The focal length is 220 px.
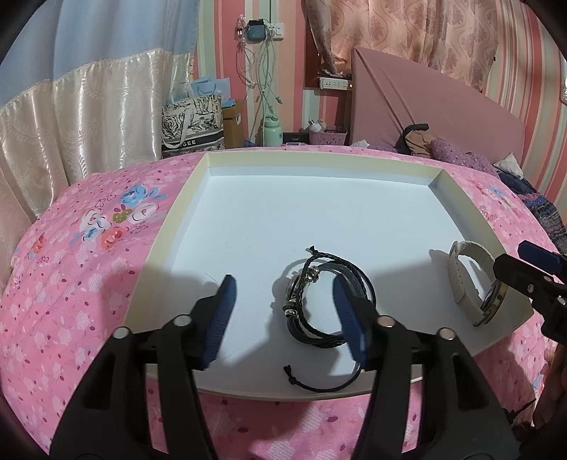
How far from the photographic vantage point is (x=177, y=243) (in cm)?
17.5

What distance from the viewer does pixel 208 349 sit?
0.067 m

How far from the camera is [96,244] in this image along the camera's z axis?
0.166 m

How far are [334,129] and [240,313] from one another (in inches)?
45.43

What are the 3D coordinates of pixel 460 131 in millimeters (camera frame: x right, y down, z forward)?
(1124, -598, 948)

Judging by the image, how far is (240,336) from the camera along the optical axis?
0.128m

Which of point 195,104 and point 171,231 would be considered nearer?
point 171,231

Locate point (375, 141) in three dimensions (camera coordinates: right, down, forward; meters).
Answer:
(0.481, -0.442, 1.007)

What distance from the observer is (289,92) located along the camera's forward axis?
957mm

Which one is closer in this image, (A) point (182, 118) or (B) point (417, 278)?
(B) point (417, 278)

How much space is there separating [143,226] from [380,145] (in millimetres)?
1127

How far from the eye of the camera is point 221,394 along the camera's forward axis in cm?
7.7

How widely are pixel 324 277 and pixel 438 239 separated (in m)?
0.142

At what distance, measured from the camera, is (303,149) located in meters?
0.312

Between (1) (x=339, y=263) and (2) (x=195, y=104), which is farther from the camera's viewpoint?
(2) (x=195, y=104)

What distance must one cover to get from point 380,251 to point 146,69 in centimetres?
65.0

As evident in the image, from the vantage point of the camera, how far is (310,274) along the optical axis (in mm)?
150

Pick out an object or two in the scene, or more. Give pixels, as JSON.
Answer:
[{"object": "pink floral bed", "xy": [71, 283]}]
